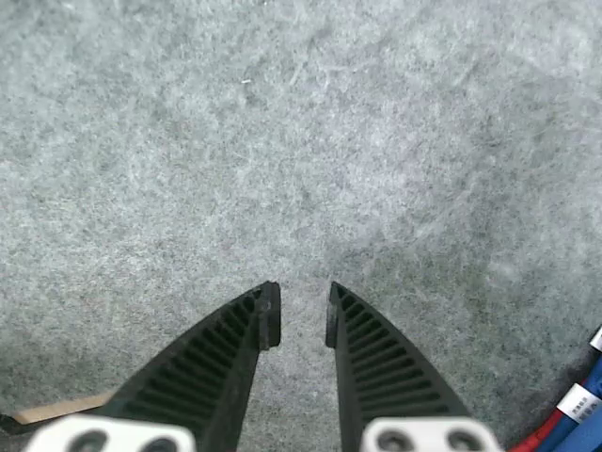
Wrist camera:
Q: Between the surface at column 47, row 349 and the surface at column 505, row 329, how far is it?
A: 19.3cm
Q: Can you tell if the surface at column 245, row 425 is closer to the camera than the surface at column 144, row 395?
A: nope
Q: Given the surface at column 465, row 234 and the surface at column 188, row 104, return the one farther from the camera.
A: the surface at column 465, row 234
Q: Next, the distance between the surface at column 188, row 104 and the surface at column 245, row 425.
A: 13.4cm
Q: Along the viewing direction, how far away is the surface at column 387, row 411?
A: 8.3cm
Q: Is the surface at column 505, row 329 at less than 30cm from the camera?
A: yep
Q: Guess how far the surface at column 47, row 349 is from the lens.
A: 16.8cm
